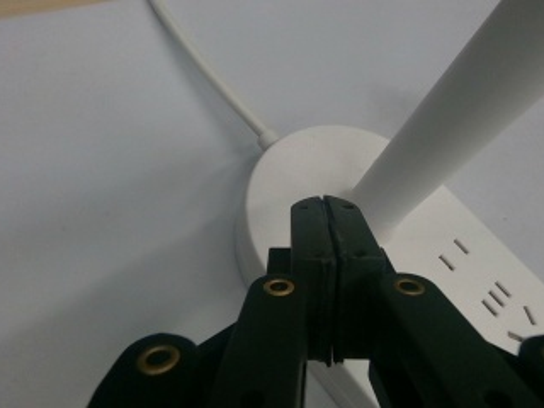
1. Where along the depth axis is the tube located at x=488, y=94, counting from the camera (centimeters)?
8.4 centimeters, roughly.
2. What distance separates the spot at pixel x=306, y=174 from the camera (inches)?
Maybe 6.2 inches.
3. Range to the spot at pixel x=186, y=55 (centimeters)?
About 21.8 centimeters.
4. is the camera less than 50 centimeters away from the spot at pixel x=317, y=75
Yes
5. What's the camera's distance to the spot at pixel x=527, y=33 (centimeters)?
It's roughly 7.2 centimeters from the lens.
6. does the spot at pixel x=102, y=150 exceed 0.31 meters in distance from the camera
No
